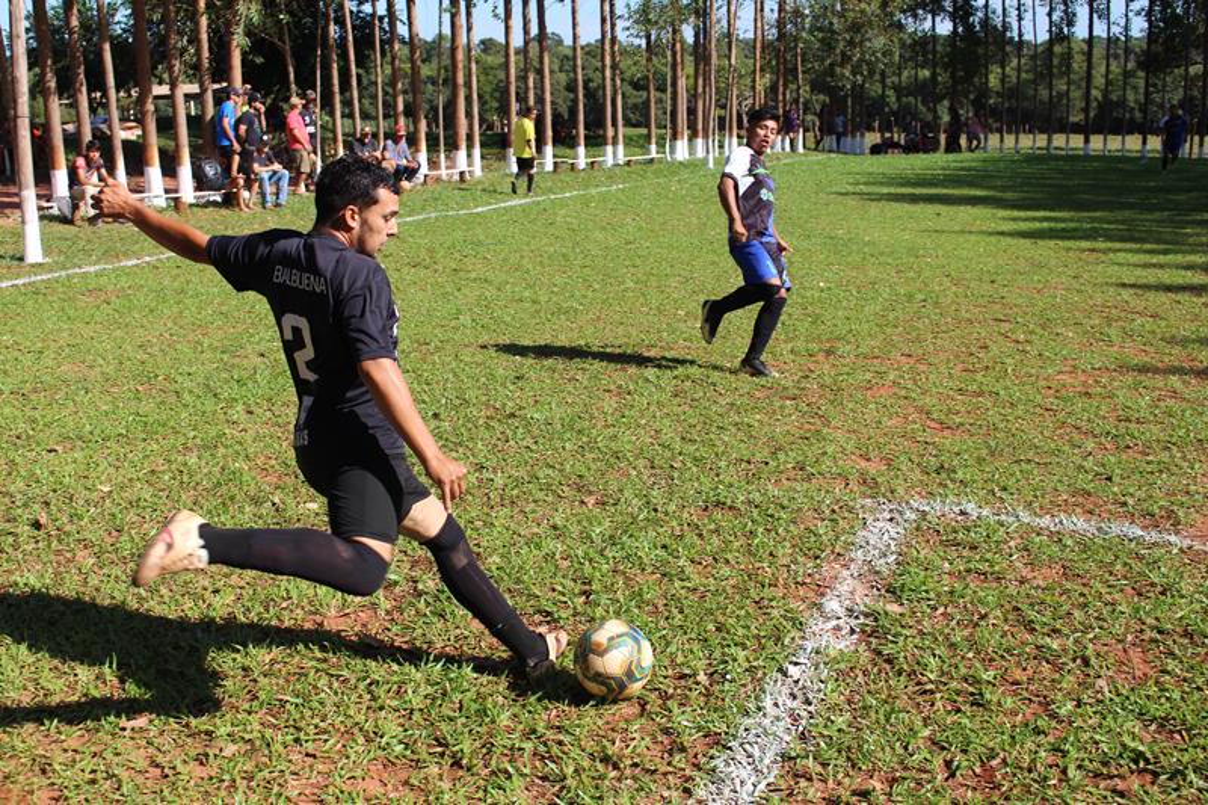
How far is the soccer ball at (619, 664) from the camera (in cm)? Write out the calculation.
Opposite edges: (613, 619), (613, 700)
Physical span: about 27.1 cm
Span in pixels = 700 - 619 = 81 px
Focal length: about 1150 px
Depth = focal length * physical span / span in pixels = 1150 * 27.1 / 81 = 384.8 cm
